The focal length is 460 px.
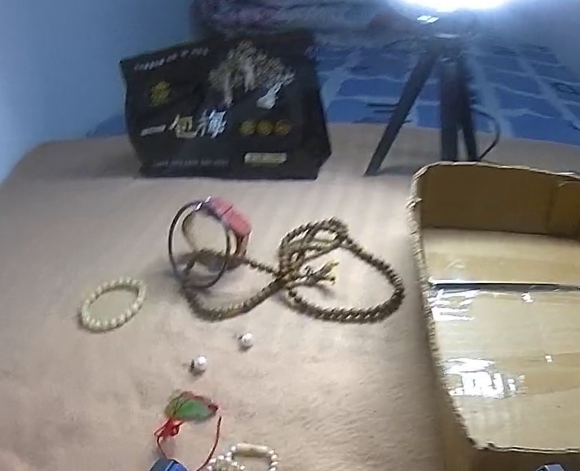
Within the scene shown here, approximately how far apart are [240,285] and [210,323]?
4.5 centimetres

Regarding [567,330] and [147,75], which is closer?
[567,330]

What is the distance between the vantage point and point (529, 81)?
900mm

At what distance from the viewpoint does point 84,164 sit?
0.640 meters

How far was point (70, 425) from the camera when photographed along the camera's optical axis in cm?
26.8

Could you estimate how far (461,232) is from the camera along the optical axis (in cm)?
38.2

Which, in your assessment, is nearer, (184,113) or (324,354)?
(324,354)

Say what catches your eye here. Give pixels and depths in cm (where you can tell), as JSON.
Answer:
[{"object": "open cardboard box", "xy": [560, 326], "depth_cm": 28.0}, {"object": "long brown bead necklace", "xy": [312, 281]}, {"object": "pink watch", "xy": [212, 241]}, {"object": "pale bead bracelet", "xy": [113, 305]}]

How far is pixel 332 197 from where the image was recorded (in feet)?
1.524

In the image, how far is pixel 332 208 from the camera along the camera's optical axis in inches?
17.60

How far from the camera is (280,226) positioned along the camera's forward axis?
42.8 centimetres

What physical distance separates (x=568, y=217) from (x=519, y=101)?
1.645ft

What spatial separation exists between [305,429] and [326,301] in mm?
112

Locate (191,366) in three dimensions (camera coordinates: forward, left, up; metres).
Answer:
(0.298, 0.069, -0.087)

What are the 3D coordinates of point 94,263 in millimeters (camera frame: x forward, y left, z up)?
(422, 194, -19)

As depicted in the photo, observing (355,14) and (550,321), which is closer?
(550,321)

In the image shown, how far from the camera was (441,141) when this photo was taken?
41.1 cm

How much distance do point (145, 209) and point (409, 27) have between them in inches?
35.42
